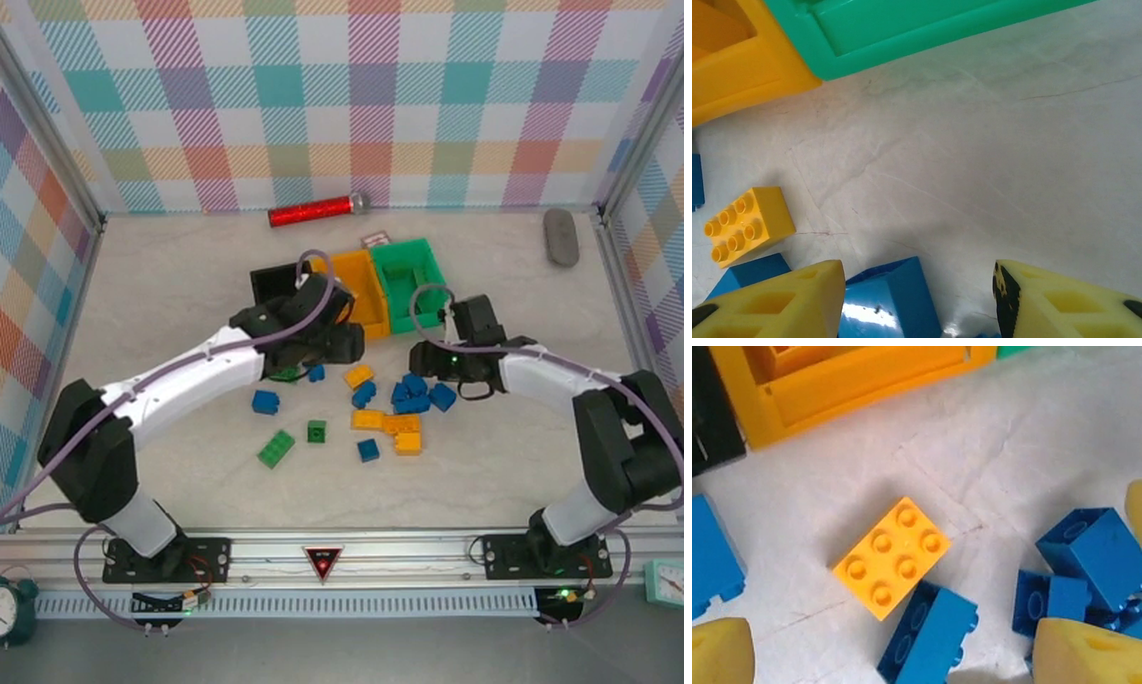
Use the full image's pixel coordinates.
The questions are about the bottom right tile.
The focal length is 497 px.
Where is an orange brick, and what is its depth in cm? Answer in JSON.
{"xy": [891, 553], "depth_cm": 22.2}
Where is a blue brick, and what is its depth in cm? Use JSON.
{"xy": [928, 640], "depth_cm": 20.9}
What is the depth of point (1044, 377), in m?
0.28
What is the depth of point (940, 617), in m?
0.21
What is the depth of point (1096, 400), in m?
0.28
